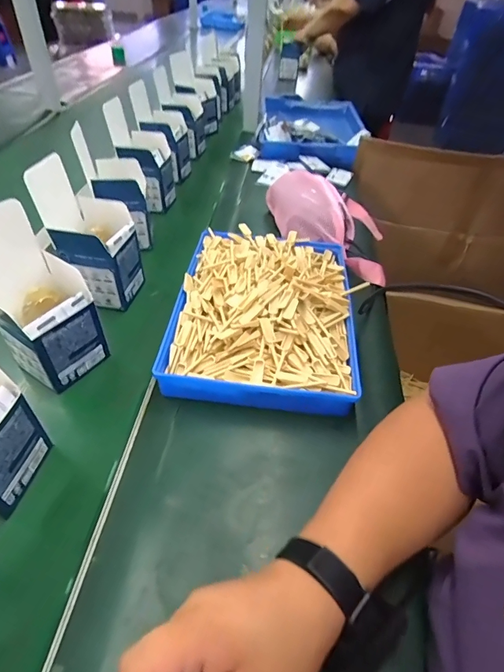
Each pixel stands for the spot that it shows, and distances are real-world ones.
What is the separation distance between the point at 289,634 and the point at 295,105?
1.403 meters

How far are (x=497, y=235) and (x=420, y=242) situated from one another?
7.24 inches

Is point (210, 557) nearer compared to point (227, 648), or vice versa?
point (227, 648)

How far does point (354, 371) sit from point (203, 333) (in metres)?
0.188

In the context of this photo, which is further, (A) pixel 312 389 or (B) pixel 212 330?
(B) pixel 212 330

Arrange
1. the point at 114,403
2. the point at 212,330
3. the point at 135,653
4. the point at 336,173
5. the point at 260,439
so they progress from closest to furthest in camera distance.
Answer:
the point at 135,653 → the point at 260,439 → the point at 212,330 → the point at 114,403 → the point at 336,173

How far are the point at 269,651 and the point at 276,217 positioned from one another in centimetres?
71.1

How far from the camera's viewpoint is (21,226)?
42.9 centimetres

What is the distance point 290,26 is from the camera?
5.670 ft

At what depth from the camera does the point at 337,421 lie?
1.446ft

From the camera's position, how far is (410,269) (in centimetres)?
116.6

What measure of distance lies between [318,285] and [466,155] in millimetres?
623

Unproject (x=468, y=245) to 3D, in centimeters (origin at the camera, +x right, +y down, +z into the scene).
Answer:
(58.0, -24.1, 105.5)

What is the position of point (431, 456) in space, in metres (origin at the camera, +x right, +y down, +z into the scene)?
(0.144, 0.097, 0.310)

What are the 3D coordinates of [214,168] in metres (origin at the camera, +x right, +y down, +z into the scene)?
(-0.112, -0.502, 1.200)

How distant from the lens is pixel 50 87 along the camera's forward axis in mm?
1172

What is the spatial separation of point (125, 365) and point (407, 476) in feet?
1.368

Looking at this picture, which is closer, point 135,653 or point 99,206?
point 135,653

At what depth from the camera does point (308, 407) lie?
0.434 meters

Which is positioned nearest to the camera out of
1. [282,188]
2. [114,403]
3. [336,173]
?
[114,403]

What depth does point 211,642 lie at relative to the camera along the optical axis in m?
0.211

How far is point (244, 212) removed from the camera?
819mm

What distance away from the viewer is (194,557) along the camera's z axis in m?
0.331
